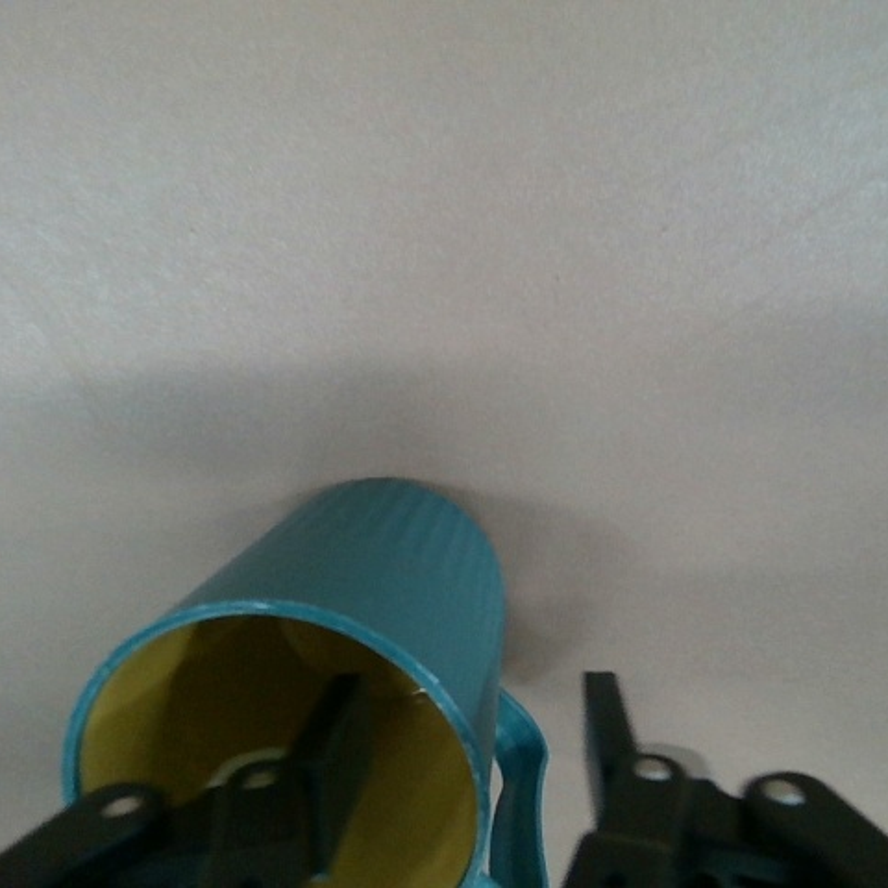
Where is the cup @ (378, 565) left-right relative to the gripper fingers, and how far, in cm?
Left 1.9 cm.
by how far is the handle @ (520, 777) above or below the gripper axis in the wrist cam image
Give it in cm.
Down 4.0 cm.
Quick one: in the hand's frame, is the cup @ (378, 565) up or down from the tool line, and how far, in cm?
Up 3.6 cm.
